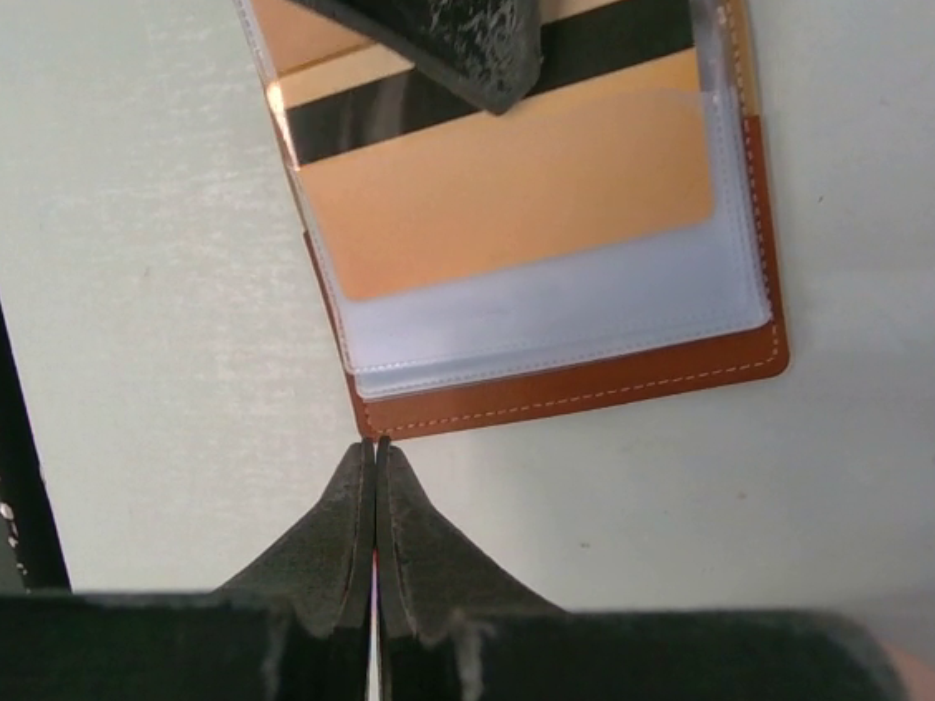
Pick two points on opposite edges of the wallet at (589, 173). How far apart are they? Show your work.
True size ≈ 10.2 cm
Endpoints: (299, 212), (762, 150)
Size in the image = √((762 - 299)² + (212 - 150)²) = 467 px
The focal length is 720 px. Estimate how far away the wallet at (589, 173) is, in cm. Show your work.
Depth = focal length · true size / size in the image = 720 · 10.2 / 467 = 15.7 cm
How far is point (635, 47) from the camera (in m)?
0.140
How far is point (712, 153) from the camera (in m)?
0.147
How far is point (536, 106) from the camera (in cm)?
14.7
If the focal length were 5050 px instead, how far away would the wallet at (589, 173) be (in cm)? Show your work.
Depth = focal length · true size / size in the image = 5050 · 10.2 / 467 = 110.3 cm
